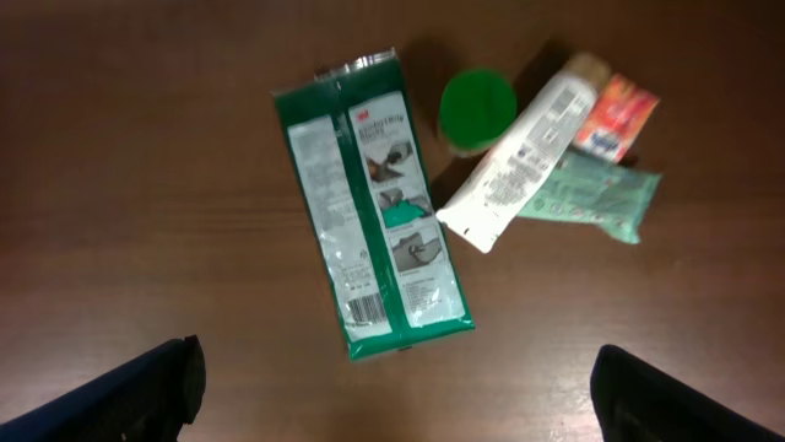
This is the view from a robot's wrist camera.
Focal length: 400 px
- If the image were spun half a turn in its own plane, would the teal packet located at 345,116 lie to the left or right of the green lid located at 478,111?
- right
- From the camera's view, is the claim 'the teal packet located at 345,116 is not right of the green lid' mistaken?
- no
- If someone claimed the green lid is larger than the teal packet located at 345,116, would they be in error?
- yes
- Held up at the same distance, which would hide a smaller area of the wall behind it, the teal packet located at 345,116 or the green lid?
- the green lid
